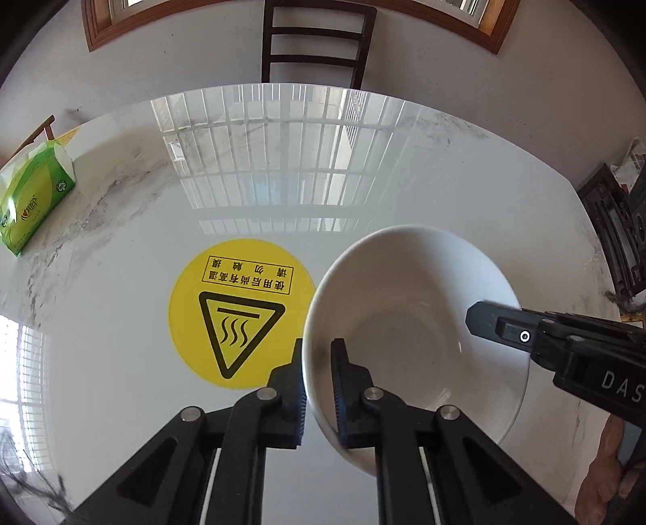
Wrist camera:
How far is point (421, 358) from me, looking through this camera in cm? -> 14.2 cm
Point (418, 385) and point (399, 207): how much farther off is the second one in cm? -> 5.5 cm
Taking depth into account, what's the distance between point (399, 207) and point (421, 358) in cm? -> 12.1 cm
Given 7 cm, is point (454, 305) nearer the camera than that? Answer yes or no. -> no
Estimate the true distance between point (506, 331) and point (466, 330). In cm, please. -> 3.6 cm
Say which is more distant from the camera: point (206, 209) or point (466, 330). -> point (206, 209)
